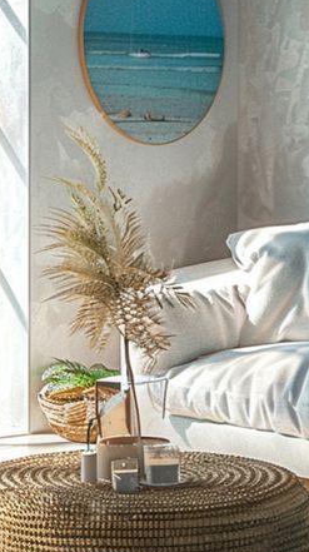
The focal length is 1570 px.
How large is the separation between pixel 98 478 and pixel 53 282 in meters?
1.81

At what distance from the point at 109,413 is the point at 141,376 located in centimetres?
144

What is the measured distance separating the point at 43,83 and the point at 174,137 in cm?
52

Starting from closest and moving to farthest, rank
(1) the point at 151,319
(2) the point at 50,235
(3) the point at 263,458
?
(1) the point at 151,319, (3) the point at 263,458, (2) the point at 50,235

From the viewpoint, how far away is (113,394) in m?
2.96

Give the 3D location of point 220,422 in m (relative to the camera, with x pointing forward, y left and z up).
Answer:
(4.10, -0.17, -0.38)

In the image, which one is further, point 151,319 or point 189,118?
point 189,118

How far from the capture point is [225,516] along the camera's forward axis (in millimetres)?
2770

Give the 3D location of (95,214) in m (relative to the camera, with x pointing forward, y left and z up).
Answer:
(3.11, 0.12, 0.12)

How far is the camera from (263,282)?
444 cm

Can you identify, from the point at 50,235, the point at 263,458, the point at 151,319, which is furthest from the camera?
the point at 50,235

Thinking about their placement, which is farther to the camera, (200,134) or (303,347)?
(200,134)

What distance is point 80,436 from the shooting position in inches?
180

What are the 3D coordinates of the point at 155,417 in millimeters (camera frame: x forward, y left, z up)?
(4276, -3, -381)

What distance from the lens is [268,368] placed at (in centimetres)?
401

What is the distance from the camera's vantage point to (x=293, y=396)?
12.7ft

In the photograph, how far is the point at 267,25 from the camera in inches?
200

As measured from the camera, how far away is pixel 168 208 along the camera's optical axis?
5.04 m

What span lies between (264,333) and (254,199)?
2.83 feet

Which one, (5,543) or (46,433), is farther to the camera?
(46,433)

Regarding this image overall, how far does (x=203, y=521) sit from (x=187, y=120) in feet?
8.11

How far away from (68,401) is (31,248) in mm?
478

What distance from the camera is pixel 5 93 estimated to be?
476 centimetres
